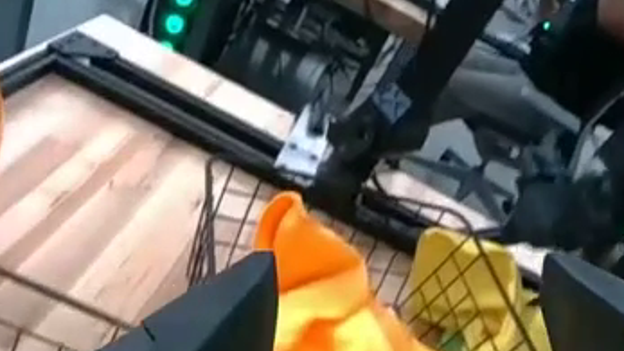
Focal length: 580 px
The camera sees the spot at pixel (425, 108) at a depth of 24.5 in.
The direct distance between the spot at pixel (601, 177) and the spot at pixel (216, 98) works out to 20.3 in.
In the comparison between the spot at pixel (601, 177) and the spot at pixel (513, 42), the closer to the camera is the spot at pixel (601, 177).
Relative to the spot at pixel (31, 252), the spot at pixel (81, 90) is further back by 8.0 in.
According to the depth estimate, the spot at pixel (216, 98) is 32.1 in from the camera.
